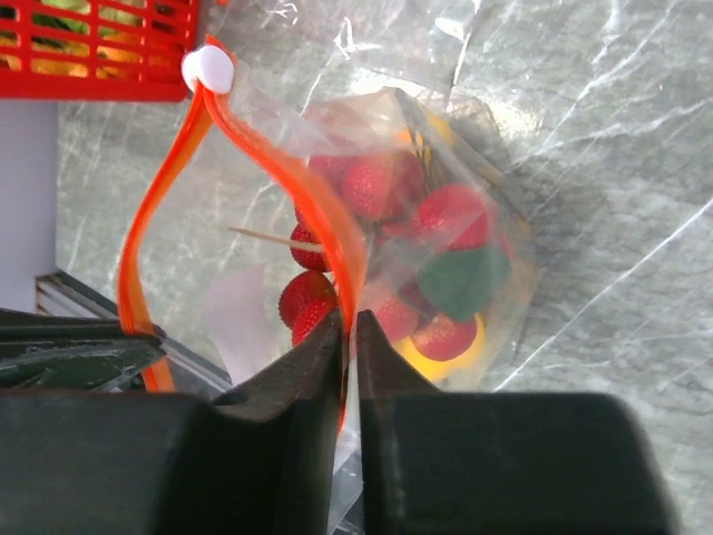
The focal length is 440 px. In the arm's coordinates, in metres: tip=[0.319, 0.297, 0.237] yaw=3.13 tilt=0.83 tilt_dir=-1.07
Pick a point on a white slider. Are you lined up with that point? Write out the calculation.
White slider: at (208, 69)
Where the gripper would land if lowered vertically: (494, 243)
Error right in the image ≈ -0.055 m
Error up in the image ≈ 0.086 m
Image right, in the arm's axes = (cos(yaw), sin(yaw)) = (cos(3.13), sin(3.13)) = (-1.000, 0.012)
Image up, in the arm's axes = (-sin(yaw), cos(yaw)) = (-0.012, -1.000)
Move = error right × image right + error up × image up = -0.055 × (-1.000, 0.012) + 0.086 × (-0.012, -1.000) = (0.054, -0.087) m
New position = tip + move = (0.319, 0.297) + (0.054, -0.087) = (0.373, 0.210) m
Length of the move = √(0.054² + (-0.087)²) = 0.102 m
Lined up (within 0.02 m)? 0.102 ≥ 0.02, so no
